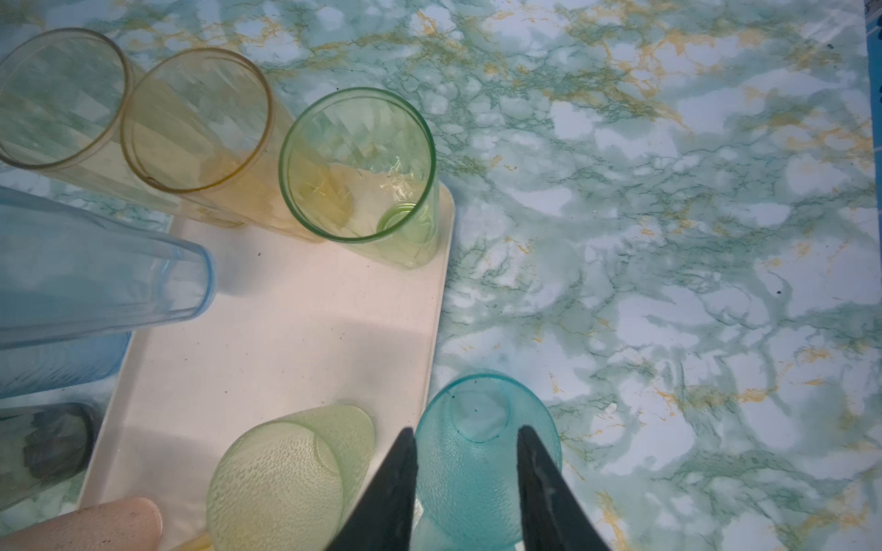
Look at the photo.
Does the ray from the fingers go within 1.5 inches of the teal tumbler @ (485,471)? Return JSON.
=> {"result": false}
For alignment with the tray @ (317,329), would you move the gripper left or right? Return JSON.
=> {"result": "left"}
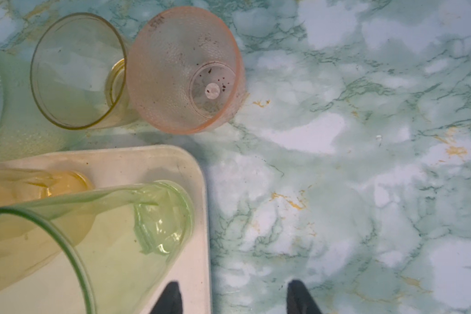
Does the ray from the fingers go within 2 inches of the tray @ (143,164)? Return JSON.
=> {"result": false}
